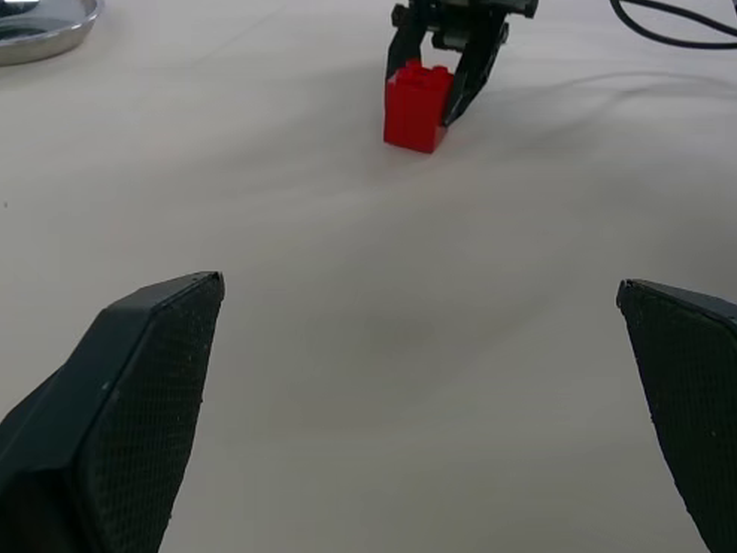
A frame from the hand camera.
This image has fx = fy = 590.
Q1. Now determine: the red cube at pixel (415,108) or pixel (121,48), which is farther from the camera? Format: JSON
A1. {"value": "pixel (121,48)"}

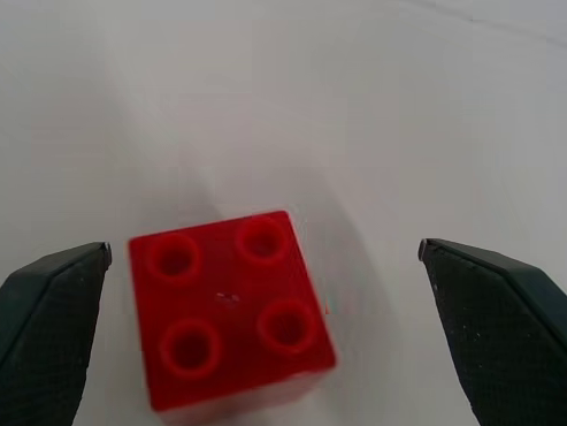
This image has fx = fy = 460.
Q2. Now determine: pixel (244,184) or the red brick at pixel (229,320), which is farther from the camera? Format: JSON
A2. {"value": "pixel (244,184)"}

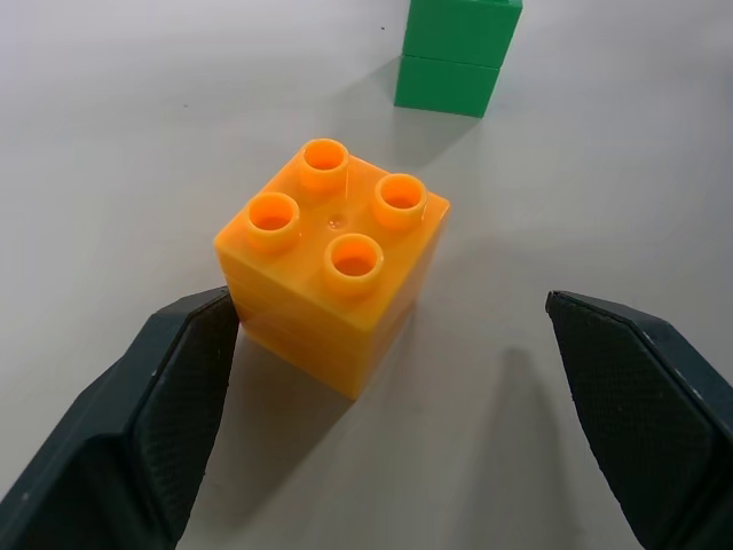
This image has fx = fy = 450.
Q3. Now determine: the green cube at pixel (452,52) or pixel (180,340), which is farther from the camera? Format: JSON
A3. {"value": "green cube at pixel (452,52)"}

